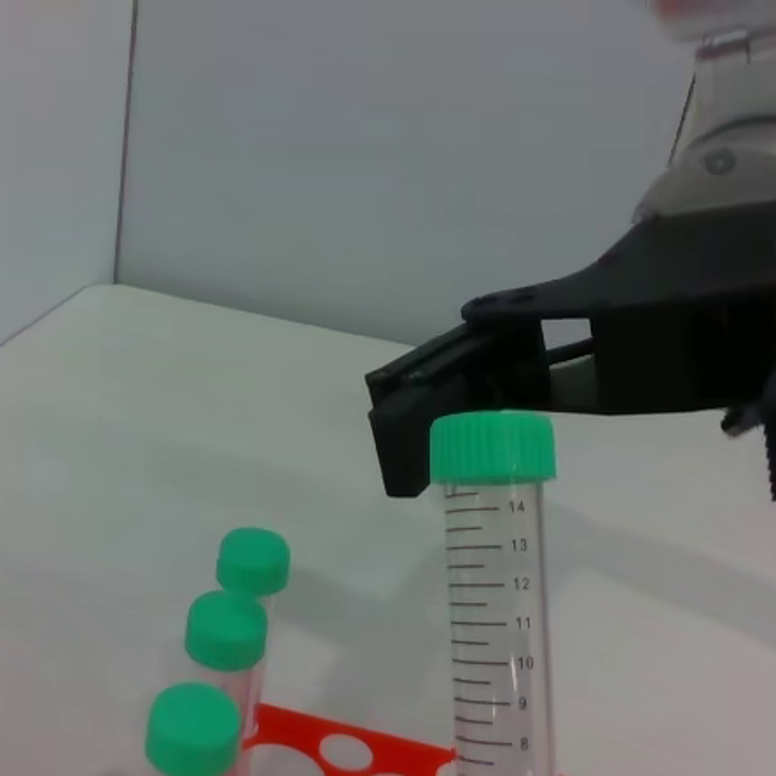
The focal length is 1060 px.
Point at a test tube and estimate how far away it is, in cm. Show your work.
Pixel: (194, 720)
Edges: (146, 750), (232, 767)
Apparent size = √((232 - 146)² + (767 - 750)²) = 88 px
Physical size ≈ 1.9 cm
Depth = focal length · physical size / apparent size = 1060 · 1.9 / 88 = 22.9 cm
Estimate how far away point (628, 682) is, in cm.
46.7
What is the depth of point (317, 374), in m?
0.73
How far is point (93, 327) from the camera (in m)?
0.75
